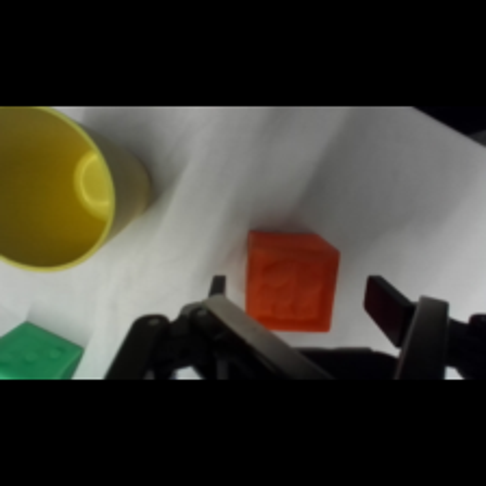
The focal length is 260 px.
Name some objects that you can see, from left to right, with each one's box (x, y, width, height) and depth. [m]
1. yellow cup: [0, 106, 150, 165]; 0.187 m
2. green block: [0, 323, 82, 57]; 0.205 m
3. red block: [247, 232, 94, 100]; 0.161 m

